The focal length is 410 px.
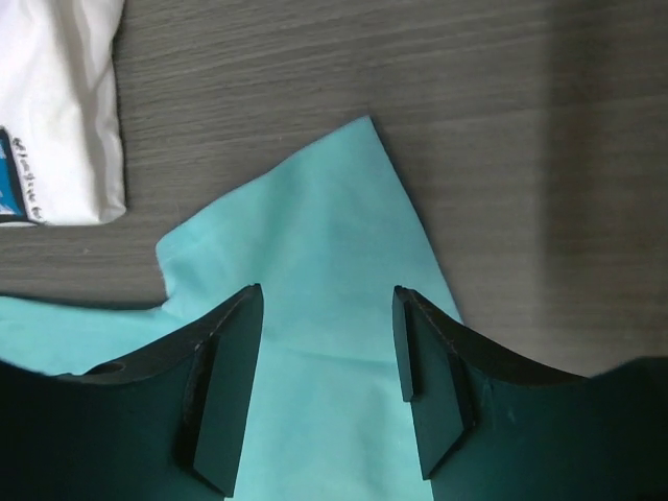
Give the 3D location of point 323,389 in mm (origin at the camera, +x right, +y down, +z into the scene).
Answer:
(-8, 83, 243)

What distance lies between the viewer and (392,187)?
212 millimetres

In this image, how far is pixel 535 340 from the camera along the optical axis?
20.6cm

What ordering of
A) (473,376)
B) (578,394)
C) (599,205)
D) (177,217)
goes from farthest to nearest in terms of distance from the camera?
(177,217)
(599,205)
(473,376)
(578,394)

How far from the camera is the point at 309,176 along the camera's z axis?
224 mm

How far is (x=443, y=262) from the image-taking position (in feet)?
0.697

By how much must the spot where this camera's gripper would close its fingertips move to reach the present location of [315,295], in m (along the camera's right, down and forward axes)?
(-0.009, 0.008, 0.085)

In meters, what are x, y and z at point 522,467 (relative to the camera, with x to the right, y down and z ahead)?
(0.027, 0.031, 0.058)

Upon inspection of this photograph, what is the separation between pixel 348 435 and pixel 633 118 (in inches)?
8.68

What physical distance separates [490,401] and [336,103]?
18.4 cm

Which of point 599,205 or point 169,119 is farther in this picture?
point 169,119

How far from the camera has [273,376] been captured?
0.824 feet

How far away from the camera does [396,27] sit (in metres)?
0.201

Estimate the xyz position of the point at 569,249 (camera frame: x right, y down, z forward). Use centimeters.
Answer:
(11.2, 0.0, 19.5)

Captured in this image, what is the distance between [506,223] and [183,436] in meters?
0.176

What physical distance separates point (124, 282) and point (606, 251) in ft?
0.925

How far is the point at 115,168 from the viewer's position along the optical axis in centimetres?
24.9

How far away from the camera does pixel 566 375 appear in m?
0.075

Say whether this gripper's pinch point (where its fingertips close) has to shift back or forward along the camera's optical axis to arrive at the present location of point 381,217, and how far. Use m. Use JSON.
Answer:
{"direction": "forward", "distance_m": 0.067}

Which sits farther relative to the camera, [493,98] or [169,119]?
[169,119]

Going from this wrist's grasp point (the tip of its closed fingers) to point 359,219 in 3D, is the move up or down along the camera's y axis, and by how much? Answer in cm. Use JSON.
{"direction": "up", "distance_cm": 3.4}

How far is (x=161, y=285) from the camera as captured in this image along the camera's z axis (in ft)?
0.867

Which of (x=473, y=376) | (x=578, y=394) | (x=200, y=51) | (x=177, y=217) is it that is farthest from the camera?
(x=177, y=217)

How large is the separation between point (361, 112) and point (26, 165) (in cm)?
19.6

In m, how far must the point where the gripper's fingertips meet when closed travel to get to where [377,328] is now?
0.086

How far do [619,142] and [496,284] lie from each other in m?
0.084
